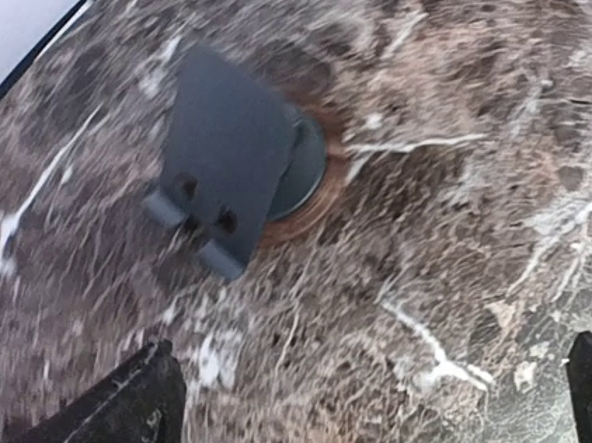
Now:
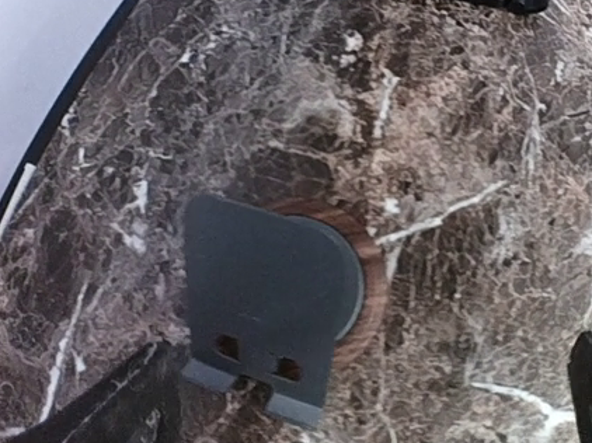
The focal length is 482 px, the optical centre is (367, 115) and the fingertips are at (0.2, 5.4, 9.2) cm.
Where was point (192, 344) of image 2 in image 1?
[160, 178]
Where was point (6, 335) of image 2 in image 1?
[17, 136]
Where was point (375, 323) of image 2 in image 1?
[319, 214]
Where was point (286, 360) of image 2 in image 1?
[230, 215]
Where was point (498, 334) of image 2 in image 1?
[423, 268]
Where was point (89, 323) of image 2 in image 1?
[87, 142]
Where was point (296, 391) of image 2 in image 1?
[226, 243]
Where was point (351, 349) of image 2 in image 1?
[289, 229]
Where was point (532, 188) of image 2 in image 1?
[507, 151]
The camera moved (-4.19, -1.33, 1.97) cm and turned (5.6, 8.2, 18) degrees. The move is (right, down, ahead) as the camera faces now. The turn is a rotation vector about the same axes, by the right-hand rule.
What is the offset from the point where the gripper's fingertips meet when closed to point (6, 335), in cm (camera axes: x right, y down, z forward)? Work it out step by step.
Match in image 1: (17, 136)
Lens distortion: too large to triangulate
Estimated depth ≈ 20.8 cm
Right of the camera ≈ -21.4 cm
Down from the camera ≈ 13.0 cm
Offset = (right, down, depth) - fingertips = (-21.4, 13.0, 20.8) - (0.2, 5.4, 9.2) = (-21.6, 7.6, 11.6) cm
Is that point where the fingertips would close? no
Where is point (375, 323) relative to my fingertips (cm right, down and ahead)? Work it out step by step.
Match in image 1: (319, 214)
Lens distortion: noticeable, but triangulation still works here
With the camera's turn undone = (319, 214) rotated by (-5.6, -8.2, -18) degrees = (289, 288)
Parallax in x = 289 - 375 = -86 px
Pixels from centre = 289 - 367 = -78 px
Depth = (focal length × move right - pixels from centre × move ahead) / parallax = (482 × (-4.19) - (-78) × 1.97) / (-86) = (-2019.58 - (-153.66)) / (-86) = -1865.92 / (-86) = 21.7 cm
Right of the camera ≈ 0.4 cm
Down from the camera ≈ 10.0 cm
Offset = (right, down, depth) - fingertips = (0.4, 10.0, 21.7) - (0.2, 5.4, 9.2) = (0.2, 4.6, 12.5) cm
Is that point where the fingertips would close? no
